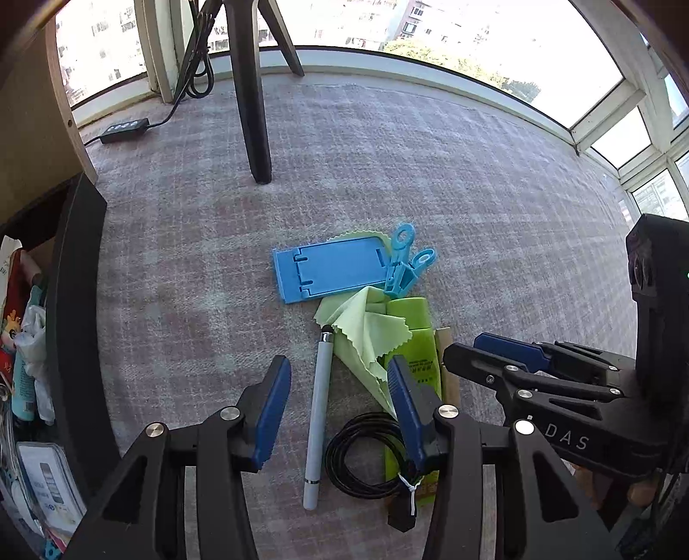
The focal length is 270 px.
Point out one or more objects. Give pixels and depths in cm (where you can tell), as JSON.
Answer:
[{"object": "blue phone stand", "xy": [330, 269], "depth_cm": 17.1}, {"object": "blue clothes peg", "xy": [407, 263], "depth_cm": 16.8}, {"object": "black tray", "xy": [71, 328]}, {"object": "power strip", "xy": [125, 129]}, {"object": "black tripod leg", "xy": [252, 99], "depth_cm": 13.7}, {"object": "light green cloth", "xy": [366, 336], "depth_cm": 13.9}]

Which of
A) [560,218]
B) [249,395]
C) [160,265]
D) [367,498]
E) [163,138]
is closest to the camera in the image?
[249,395]

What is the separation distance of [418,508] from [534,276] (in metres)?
0.243

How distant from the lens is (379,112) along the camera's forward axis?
240mm

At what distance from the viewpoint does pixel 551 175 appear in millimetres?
309

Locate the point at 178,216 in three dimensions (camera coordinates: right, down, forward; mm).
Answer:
(-120, -56, 164)

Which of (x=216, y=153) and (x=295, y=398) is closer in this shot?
(x=295, y=398)

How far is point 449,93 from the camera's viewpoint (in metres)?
0.296

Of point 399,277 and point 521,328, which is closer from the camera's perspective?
point 399,277

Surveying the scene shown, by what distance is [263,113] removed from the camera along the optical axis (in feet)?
0.500

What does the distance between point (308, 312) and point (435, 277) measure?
100 millimetres

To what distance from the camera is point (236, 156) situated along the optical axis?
0.616 ft

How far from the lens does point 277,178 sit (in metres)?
0.189

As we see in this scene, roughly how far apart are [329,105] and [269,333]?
233mm

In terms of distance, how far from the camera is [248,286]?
163mm

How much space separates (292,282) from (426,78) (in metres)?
0.354

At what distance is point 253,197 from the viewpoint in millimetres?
179

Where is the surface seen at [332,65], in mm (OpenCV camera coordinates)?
(-10, -279, 237)
